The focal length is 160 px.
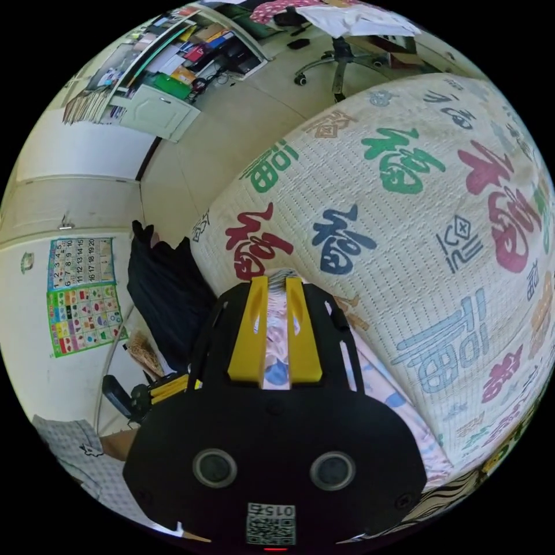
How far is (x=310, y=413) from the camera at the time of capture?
0.04 metres
